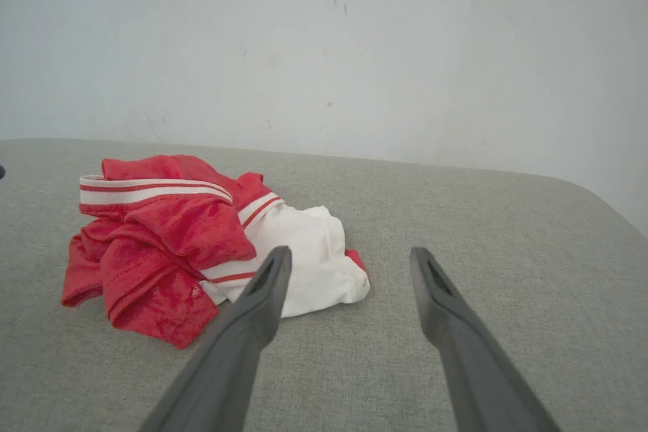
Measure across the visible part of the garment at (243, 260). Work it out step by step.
Real size ≈ 20.5 cm
Edges: (78, 234), (368, 281)
Size in the image = √((368 - 78)² + (281 - 234)²) = 294 px
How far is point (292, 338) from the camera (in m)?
0.202
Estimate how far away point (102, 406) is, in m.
0.166
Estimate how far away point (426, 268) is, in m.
0.099
